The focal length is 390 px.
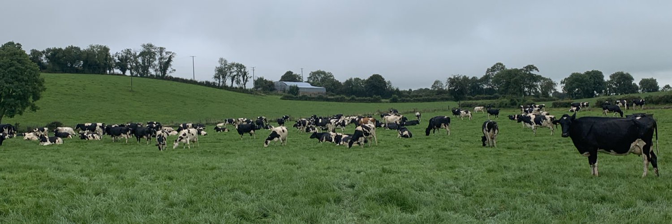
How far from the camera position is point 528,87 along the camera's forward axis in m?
70.6

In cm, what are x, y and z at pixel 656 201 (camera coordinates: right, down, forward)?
(560, 157, 677)

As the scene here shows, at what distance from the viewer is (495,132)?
17766 millimetres

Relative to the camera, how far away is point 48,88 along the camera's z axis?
6209 cm

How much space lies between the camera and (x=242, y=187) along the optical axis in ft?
28.1

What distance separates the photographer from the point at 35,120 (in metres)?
44.1

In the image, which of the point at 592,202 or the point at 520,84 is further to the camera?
the point at 520,84

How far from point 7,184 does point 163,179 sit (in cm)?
332

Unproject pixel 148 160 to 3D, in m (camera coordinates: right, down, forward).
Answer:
(-7.14, 1.84, 14.80)

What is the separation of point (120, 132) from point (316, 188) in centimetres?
2163

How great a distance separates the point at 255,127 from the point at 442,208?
22.7 m

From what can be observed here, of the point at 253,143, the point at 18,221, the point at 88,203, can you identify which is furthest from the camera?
the point at 253,143

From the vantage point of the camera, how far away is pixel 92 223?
5.91 metres

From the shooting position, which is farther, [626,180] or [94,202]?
[626,180]

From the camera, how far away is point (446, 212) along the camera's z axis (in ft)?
21.0

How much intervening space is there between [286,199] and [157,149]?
14.9 meters

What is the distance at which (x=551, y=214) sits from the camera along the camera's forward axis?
20.6 ft

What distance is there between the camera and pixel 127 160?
48.0 feet

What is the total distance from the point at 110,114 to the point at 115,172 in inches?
1841

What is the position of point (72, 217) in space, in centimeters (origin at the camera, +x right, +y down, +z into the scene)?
(-425, 170, 627)

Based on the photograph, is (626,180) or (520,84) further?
(520,84)

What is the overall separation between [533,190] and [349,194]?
12.5 ft

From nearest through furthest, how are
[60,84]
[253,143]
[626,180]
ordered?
[626,180]
[253,143]
[60,84]
